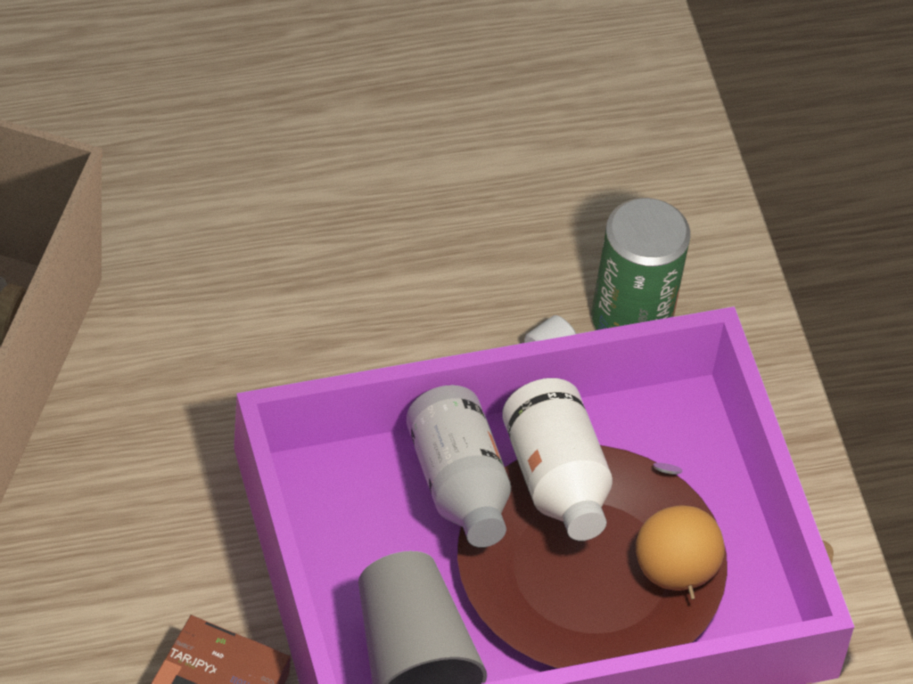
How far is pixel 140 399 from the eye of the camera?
3.03 metres

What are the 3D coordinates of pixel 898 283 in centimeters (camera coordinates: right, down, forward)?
(48.8, -6.5, 428.1)

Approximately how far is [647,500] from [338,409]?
250mm

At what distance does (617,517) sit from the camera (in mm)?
2993

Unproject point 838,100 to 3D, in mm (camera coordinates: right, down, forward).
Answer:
(437, -277, 4428)

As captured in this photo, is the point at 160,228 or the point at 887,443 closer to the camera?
the point at 160,228

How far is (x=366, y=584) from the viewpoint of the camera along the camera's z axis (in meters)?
2.88

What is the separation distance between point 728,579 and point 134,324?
514mm

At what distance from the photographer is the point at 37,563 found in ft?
9.64

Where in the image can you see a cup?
(415,624)

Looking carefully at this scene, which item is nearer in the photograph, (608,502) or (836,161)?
(608,502)

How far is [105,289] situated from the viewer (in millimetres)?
3091

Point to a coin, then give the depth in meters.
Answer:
(668,468), 2.993 meters

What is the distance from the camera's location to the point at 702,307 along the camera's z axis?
3.12 metres

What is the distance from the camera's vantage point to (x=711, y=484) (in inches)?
118.99

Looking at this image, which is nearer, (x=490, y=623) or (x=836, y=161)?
(x=490, y=623)

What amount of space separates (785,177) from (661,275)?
1367 mm

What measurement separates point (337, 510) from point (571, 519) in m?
0.20

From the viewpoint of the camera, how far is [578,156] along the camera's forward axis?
320.6 cm
